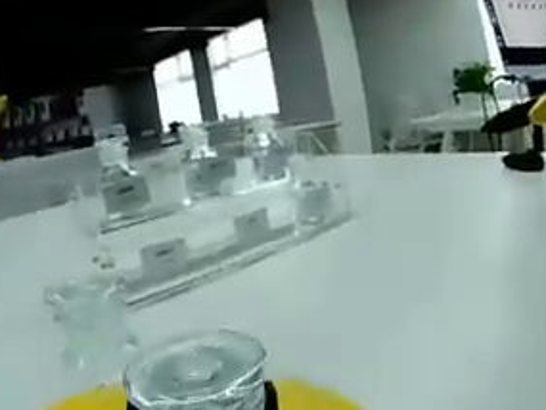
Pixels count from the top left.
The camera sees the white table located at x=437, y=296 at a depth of 12 inches.
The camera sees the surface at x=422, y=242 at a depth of 17 inches.
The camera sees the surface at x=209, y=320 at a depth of 12 inches.
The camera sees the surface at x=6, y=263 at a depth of 21 inches.
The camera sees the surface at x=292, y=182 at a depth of 21 inches.
